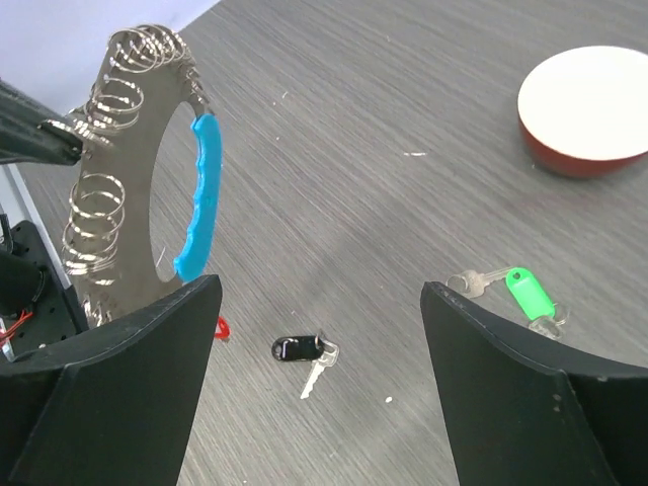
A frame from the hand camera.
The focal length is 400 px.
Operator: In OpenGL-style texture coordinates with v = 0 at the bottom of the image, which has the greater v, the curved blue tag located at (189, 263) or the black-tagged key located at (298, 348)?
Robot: the curved blue tag
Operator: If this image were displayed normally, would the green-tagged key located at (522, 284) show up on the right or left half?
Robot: right
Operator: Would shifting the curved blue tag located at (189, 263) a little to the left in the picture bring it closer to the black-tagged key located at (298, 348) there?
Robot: no
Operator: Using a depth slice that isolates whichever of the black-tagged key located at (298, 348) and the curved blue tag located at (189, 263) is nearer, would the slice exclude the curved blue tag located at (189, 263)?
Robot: no
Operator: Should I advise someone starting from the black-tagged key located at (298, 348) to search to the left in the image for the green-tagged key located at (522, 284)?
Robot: no
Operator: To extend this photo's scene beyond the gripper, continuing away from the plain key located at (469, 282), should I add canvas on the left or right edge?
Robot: left
